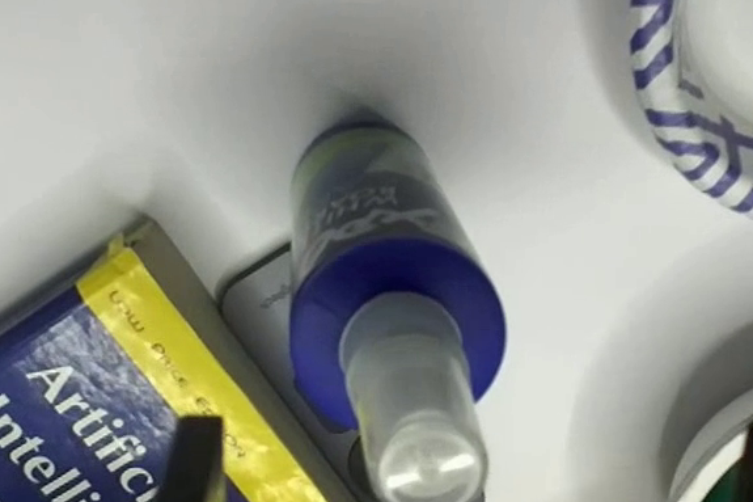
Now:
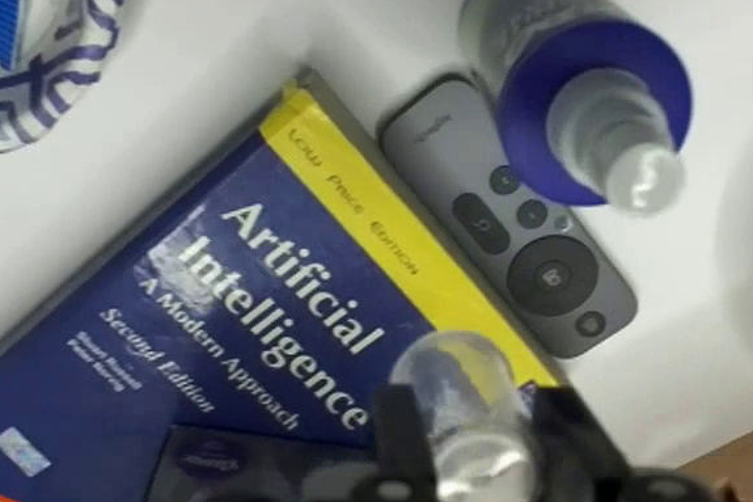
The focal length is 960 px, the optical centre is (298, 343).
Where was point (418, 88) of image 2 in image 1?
[264, 251]
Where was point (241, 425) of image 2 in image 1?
out of view
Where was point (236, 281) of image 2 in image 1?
[38, 446]
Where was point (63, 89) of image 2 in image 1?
out of view
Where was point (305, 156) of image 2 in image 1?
[126, 320]
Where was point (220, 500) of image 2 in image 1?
on the gripper
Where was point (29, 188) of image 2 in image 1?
out of view
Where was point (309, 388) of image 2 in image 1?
out of view
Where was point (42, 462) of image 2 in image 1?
out of view
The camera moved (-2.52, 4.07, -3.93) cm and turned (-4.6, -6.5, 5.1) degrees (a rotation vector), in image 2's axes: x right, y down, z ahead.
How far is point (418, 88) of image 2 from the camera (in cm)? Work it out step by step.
Same point in image 1: (264, 251)
Lens distortion: small
With the camera's turn undone = (264, 251) rotated by (4.6, 6.5, -5.1) degrees = (362, 171)
Disparity in y = 171 − 88 = 83 px
Pixels from centre = 171 − 343 = -172 px
Depth = (focal length × move down − pixels from centre × move ahead) ÷ disparity = (960 × 4.07 − (-172) × (-3.93)) ÷ 83 = (3907.2 − 675.96) ÷ 83 = 3231.24 ÷ 83 = 38.9 cm
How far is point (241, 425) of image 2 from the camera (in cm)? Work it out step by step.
Same point in image 1: out of view, so can't triangulate
Depth by eye ≈ 42.2 cm
